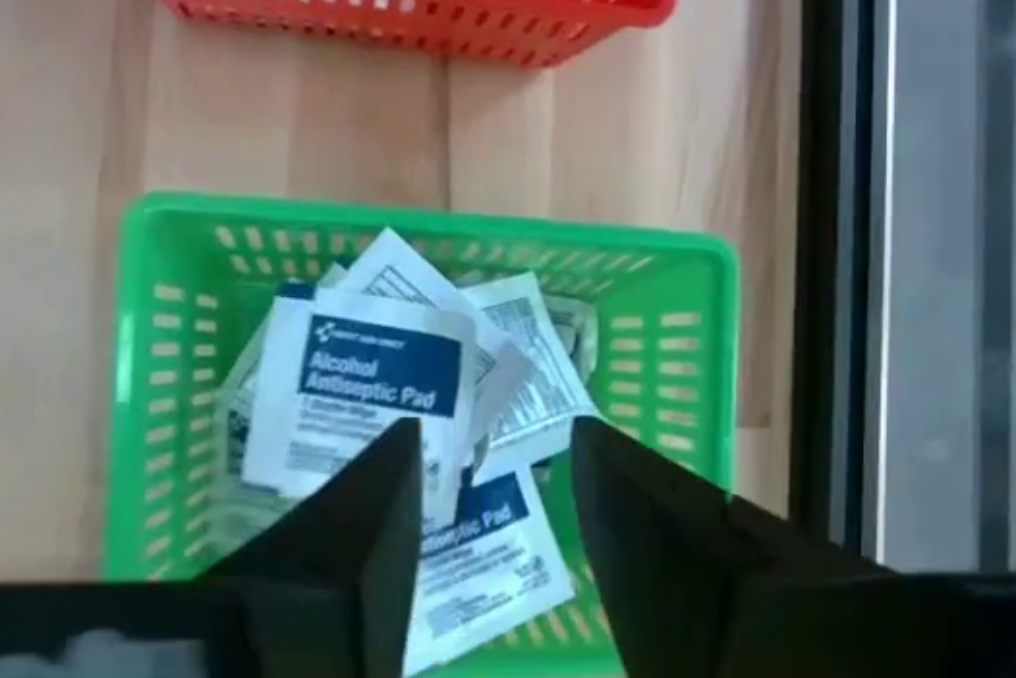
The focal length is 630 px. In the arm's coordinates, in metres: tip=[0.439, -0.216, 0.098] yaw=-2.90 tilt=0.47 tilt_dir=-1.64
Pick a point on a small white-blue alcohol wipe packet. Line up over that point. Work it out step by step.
Small white-blue alcohol wipe packet: pixel (366, 356)
Spot straight below the gripper: (468, 439)
Error right in the picture ≈ -0.024 m
Error up in the picture ≈ 0.019 m
Picture right, in the arm's axes = (cos(yaw), sin(yaw)) = (cos(-2.90), sin(-2.90)) = (-0.971, -0.239)
Picture up, in the arm's axes = (-sin(yaw), cos(yaw)) = (0.239, -0.971)
Move = error right × picture right + error up × picture up = -0.024 × (-0.971, -0.239) + 0.019 × (0.239, -0.971) = (0.028, -0.013) m
New position = tip + move = (0.439, -0.216) + (0.028, -0.013) = (0.467, -0.229) m
Length of the move = √(0.028² + (-0.013)²) = 0.031 m
Lined up before moving (within 0.02 m)? 0.031 ≥ 0.02, so no
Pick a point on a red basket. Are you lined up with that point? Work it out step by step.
Red basket: pixel (524, 31)
Spot straight below the gripper: (468, 439)
Error right in the picture ≈ 0.020 m
Error up in the picture ≈ 0.114 m
Picture right, in the arm's axes = (cos(yaw), sin(yaw)) = (cos(-2.90), sin(-2.90)) = (-0.971, -0.239)
Picture up, in the arm's axes = (-sin(yaw), cos(yaw)) = (0.239, -0.971)
Move = error right × picture right + error up × picture up = 0.020 × (-0.971, -0.239) + 0.114 × (0.239, -0.971) = (0.008, -0.115) m
New position = tip + move = (0.439, -0.216) + (0.008, -0.115) = (0.447, -0.331) m
Length of the move = √(0.008² + (-0.115)²) = 0.115 m
Lined up (within 0.02 m)? 0.115 ≥ 0.02, so no
